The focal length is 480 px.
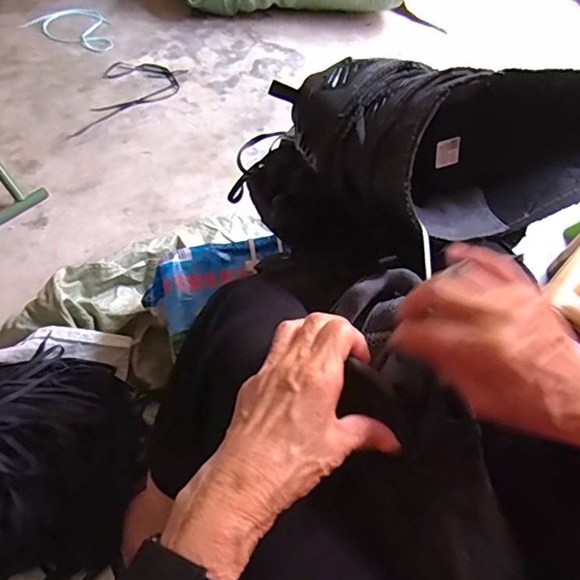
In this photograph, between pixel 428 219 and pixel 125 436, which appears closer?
pixel 428 219

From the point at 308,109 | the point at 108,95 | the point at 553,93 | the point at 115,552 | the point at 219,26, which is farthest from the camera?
the point at 219,26

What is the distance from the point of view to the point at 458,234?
0.438 m

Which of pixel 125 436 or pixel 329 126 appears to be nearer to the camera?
pixel 329 126

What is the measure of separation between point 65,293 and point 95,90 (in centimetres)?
73.7

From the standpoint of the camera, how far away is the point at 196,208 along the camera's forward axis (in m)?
1.060

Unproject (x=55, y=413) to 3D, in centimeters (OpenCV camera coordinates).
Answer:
(-31.9, 16.8, 66.1)

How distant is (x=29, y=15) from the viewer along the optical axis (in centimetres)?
142.0

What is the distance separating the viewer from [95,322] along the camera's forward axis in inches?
31.76

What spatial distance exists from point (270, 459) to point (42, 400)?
0.534 m

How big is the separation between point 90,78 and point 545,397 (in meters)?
1.371

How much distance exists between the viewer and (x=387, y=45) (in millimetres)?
1538

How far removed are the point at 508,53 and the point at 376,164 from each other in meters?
1.888

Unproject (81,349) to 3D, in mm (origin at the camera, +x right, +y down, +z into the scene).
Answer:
(-334, 96, 776)

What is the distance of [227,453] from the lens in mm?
271

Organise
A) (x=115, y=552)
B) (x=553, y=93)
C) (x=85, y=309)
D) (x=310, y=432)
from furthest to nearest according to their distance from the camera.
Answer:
(x=85, y=309)
(x=115, y=552)
(x=553, y=93)
(x=310, y=432)

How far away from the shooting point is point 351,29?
149.6 centimetres

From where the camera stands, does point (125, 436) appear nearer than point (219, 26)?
Yes

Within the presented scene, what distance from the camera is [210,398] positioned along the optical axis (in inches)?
15.59

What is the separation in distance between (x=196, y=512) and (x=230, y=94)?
1225 mm

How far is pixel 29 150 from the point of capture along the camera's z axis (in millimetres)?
1111

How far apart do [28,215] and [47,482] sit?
609 millimetres

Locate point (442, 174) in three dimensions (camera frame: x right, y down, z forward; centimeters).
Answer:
(15.1, -11.5, 47.1)
